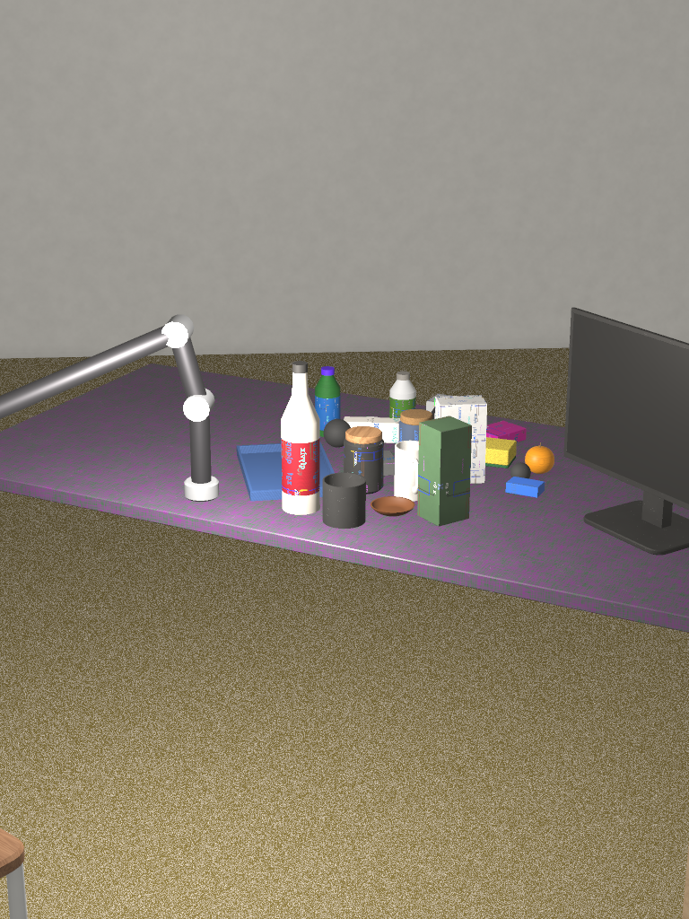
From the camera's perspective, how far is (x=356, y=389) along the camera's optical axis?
6304mm

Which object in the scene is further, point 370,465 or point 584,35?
point 584,35

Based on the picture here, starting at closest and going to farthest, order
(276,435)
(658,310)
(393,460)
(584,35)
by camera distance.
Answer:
(393,460)
(276,435)
(584,35)
(658,310)

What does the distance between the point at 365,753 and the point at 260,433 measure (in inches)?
30.55

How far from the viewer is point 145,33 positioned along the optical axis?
20.694ft

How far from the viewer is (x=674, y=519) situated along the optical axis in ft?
10.18

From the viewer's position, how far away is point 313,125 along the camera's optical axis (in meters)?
6.48

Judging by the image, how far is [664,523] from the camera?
3059 millimetres

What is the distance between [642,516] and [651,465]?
118 mm

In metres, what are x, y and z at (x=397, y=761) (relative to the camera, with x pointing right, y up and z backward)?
(0.122, -0.690, -3.637)

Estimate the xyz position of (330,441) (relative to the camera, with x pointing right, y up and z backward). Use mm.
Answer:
(-31, 40, -3497)

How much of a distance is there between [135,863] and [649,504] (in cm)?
126.9

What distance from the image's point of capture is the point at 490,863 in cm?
325.8

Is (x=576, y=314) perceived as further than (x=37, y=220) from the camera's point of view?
No

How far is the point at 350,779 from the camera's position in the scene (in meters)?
3.56

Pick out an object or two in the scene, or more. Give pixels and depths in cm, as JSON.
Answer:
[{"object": "ball", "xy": [520, 470], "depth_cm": 329.2}, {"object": "bottle", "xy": [402, 395], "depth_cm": 358.2}]

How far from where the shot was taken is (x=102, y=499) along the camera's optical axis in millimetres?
3229

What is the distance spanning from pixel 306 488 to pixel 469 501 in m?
0.32
